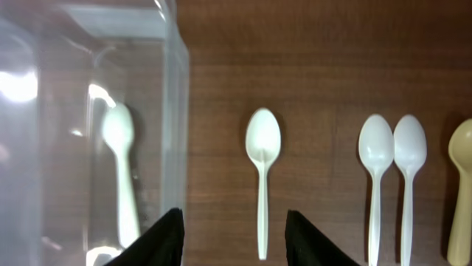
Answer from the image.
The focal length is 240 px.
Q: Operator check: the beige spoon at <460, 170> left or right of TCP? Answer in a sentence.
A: That's right.
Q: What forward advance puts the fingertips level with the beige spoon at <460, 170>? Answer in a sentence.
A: That'd be 5.6 in.
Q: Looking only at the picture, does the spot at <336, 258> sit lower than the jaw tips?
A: Yes.
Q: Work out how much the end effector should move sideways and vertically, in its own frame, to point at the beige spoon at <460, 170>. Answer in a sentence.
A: It's 9.5 in right and 2.8 in down.
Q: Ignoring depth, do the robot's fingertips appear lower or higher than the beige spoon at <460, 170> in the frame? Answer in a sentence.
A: In the frame, the robot's fingertips appear lower than the beige spoon at <460, 170>.
